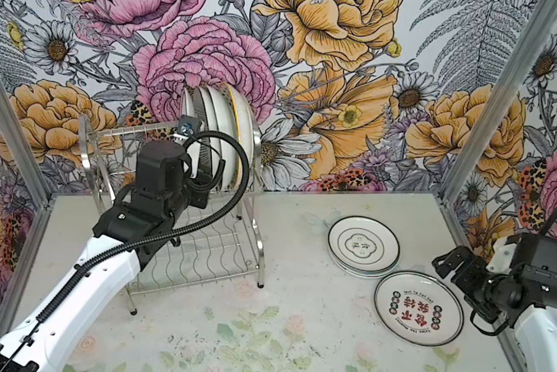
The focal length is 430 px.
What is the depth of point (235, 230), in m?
1.11
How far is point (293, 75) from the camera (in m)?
1.00
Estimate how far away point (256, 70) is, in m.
0.99
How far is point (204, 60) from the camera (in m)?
0.97
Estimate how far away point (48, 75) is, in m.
0.99
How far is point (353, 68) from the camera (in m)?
0.99
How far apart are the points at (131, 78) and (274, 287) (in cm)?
60.3
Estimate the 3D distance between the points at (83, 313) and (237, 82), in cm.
71.7
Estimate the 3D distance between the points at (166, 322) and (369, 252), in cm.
53.4
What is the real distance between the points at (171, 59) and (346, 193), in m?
0.64
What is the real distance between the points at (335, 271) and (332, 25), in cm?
56.4
